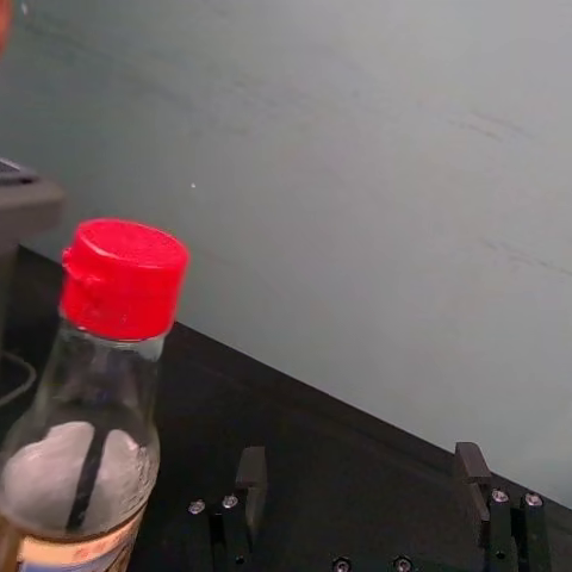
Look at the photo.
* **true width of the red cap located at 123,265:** 2.8 centimeters
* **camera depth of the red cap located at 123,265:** 11.4 centimeters
